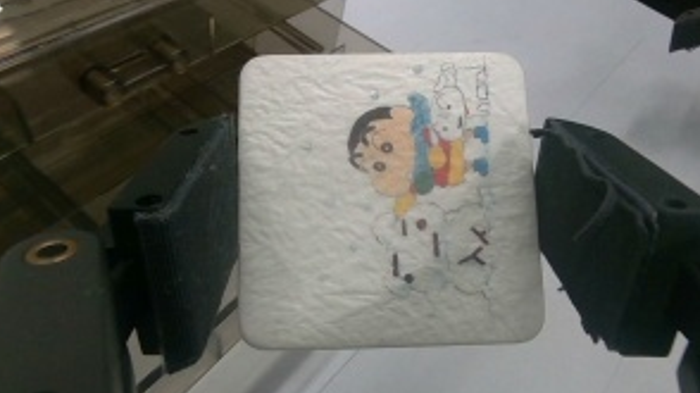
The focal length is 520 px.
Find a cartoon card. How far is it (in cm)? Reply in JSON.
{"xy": [389, 225], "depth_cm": 10.6}
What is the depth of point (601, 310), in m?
0.086
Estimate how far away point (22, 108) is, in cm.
14.6
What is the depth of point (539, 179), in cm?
10.8
